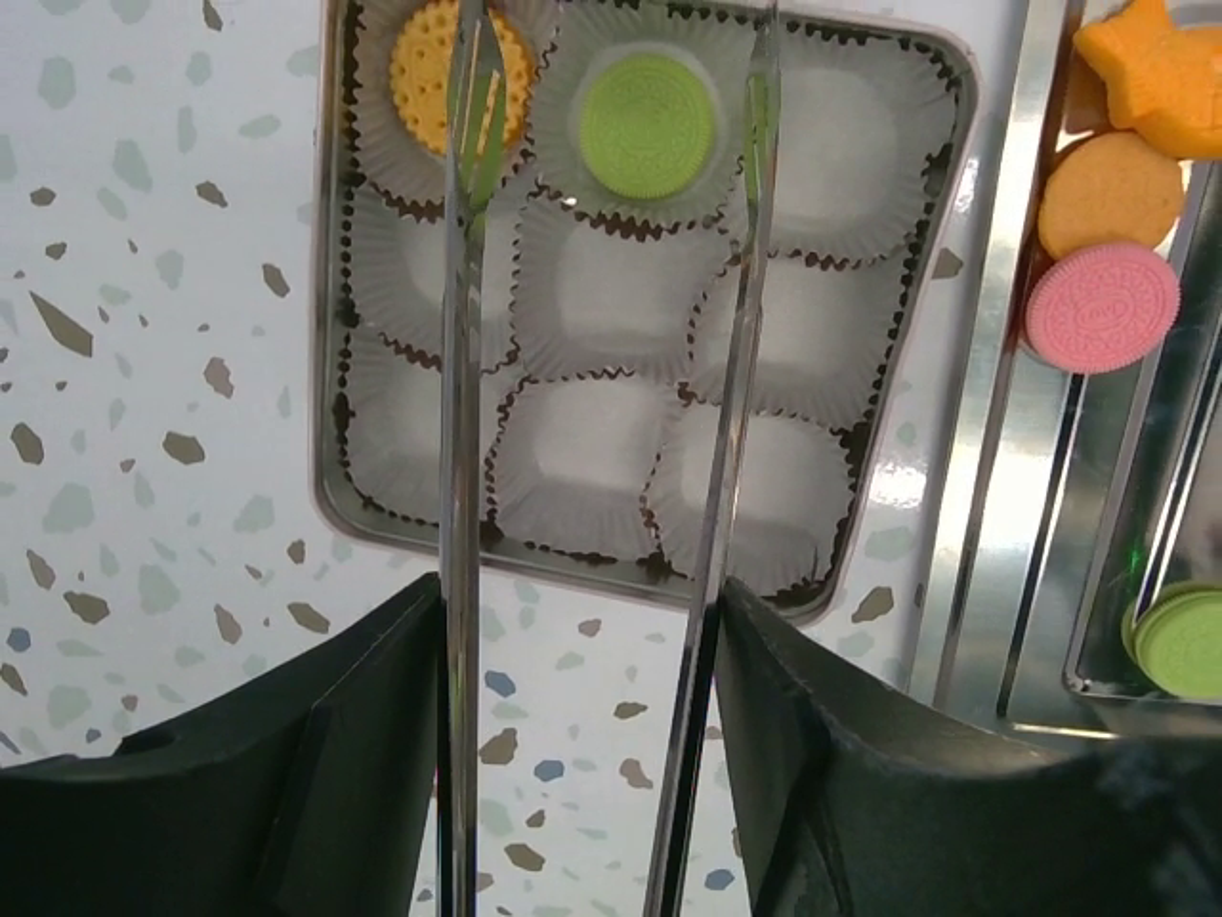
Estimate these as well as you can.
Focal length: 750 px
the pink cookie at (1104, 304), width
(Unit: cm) 5 centimetres
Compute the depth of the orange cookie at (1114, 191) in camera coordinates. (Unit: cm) 24 centimetres
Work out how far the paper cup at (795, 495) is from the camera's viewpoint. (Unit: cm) 28 centimetres
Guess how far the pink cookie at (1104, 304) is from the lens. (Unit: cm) 24 centimetres
